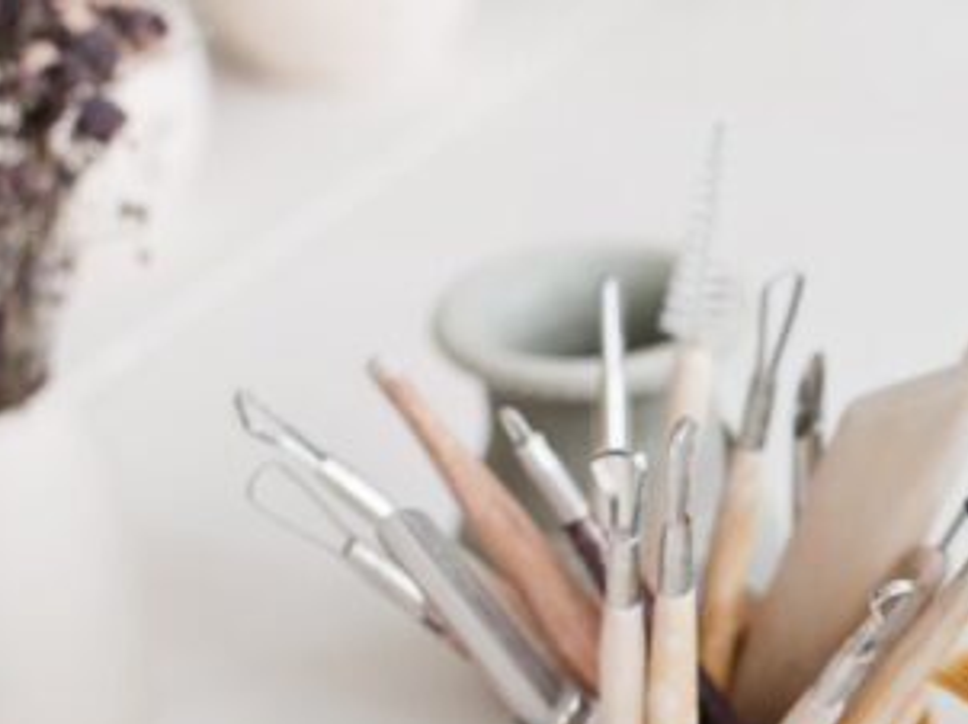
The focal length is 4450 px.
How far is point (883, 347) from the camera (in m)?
1.285
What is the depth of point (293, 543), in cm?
120.6
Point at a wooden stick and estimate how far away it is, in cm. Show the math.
Location: (501, 530)
Opposite edges: (379, 360), (597, 677)
Size in pixels = sqrt((597 - 379)^2 + (677 - 360)^2) = 385 px
True size: about 8.3 cm
Distance = focal length * true size / size in pixels = 4450 * 8.3 / 385 = 95.9 cm
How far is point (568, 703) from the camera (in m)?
0.952
